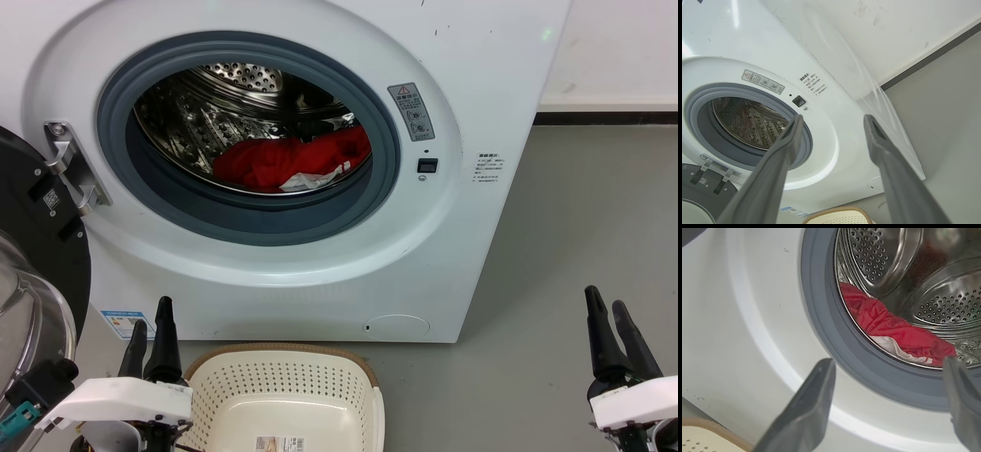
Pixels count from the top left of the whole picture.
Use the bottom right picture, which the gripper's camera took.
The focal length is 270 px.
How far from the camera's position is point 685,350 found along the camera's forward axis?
0.47 m

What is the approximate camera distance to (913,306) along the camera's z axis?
2.391 ft

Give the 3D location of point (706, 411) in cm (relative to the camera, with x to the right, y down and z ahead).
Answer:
(-21.8, 12.8, 54.3)

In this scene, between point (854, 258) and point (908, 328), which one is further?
point (854, 258)

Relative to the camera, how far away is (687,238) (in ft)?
0.92

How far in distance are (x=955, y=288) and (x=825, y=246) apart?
469 millimetres

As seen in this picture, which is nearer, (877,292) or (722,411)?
(722,411)

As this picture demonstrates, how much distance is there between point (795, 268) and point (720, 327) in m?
0.14

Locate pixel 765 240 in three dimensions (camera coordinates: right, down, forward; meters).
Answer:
(-0.072, -0.114, 0.340)

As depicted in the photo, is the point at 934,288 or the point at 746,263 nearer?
the point at 746,263

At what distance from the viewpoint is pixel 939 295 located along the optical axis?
0.69 metres

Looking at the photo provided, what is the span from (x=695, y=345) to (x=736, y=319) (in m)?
0.10

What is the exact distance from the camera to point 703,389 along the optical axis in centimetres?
50.6

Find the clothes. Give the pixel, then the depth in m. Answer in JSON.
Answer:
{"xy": [897, 332], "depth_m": 0.478}

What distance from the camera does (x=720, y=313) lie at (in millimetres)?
396

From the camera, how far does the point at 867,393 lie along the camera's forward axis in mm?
407

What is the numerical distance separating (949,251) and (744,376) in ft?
1.66

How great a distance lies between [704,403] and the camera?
1.735ft
